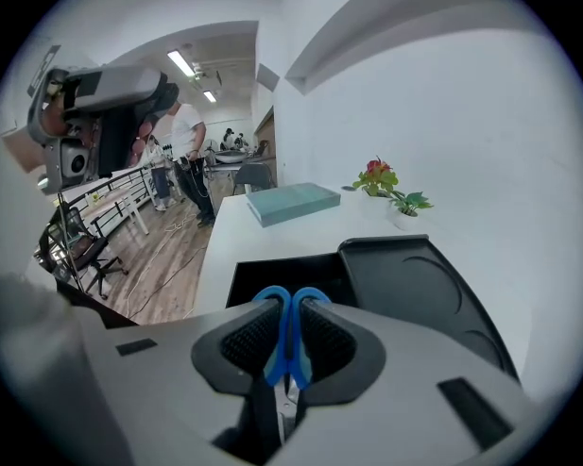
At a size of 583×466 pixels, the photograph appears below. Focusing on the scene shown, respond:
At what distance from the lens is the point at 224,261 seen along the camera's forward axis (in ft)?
0.803

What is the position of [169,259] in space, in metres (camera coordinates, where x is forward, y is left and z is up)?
(1.189, 1.242, -0.283)

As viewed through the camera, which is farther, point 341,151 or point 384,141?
point 341,151

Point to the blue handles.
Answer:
(289,330)

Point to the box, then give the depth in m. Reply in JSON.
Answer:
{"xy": [282, 274], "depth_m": 0.182}

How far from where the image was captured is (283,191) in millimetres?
449

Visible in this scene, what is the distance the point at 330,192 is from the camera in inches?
16.92

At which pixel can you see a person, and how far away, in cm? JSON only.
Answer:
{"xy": [188, 141], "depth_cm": 108.0}

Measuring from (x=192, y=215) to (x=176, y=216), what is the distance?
0.336m

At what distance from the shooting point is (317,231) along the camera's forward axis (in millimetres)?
319

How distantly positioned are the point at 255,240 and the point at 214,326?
24.6cm

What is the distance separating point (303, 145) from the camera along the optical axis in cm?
113.3

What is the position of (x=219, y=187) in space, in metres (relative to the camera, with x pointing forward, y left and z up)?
(3.295, 1.821, 1.156)

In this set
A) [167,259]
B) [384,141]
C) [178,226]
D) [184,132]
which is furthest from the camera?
[178,226]

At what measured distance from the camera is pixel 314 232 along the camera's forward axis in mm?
317

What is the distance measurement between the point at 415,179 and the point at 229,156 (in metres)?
1.748

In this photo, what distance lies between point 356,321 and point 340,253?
0.105m

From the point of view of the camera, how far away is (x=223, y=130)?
3773mm

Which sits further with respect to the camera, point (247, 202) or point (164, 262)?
point (164, 262)

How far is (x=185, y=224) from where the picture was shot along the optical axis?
1.778 meters
